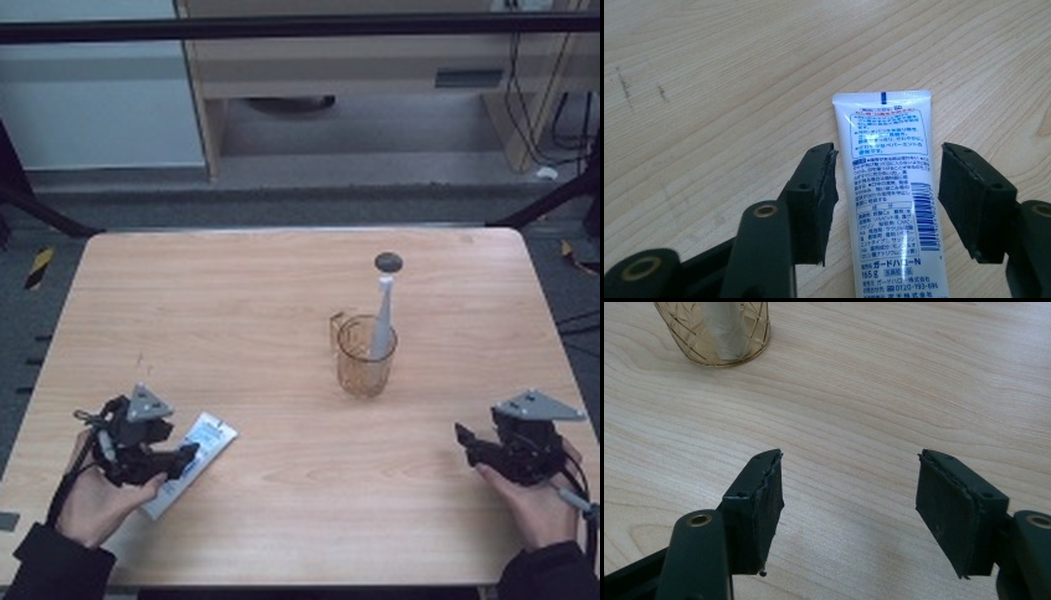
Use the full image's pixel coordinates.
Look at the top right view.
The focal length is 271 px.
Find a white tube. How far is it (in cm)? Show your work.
Pixel: (890, 200)
Opposite edges: (848, 199), (932, 191)
Apparent span = sqrt((932 - 848)^2 + (199 - 191)^2) = 84 px
Physical span ≈ 4.3 cm
Depth = focal length * physical span / apparent span = 271 * 4.3 / 84 = 13.9 cm
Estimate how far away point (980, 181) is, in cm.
7.5
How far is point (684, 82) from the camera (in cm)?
18.5
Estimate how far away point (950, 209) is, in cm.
9.3
